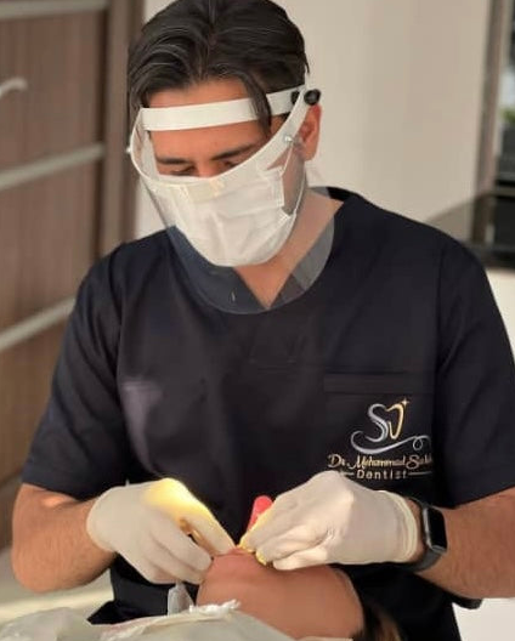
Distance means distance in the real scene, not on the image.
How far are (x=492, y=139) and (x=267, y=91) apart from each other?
1617mm

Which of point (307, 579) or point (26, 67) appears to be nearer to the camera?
point (307, 579)

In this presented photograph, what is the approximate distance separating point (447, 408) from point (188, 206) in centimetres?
35

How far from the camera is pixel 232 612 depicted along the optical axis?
1239mm

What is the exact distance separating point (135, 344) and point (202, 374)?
8 centimetres

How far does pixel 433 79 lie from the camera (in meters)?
2.94

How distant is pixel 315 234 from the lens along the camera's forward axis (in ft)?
5.21

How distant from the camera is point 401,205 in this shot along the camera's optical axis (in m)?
2.95

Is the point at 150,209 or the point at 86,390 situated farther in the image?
the point at 150,209

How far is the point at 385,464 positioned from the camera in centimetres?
155

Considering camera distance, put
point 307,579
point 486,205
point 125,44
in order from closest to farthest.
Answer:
point 307,579, point 486,205, point 125,44

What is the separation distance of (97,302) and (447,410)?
1.29 ft

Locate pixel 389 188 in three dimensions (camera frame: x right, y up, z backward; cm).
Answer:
(26, 26, -294)

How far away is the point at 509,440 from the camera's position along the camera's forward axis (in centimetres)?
152

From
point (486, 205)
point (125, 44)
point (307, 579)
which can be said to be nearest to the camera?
point (307, 579)

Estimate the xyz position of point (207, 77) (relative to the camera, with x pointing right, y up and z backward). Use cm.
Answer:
(-5, 24, -142)

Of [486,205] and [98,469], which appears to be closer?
[98,469]

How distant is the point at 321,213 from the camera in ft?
5.27

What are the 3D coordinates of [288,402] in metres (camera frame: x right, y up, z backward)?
(0.03, -0.09, -1.55)

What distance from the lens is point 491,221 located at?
2692 millimetres

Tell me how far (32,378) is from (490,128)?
1173mm

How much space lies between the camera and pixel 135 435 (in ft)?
5.20

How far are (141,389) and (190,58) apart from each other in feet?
1.20
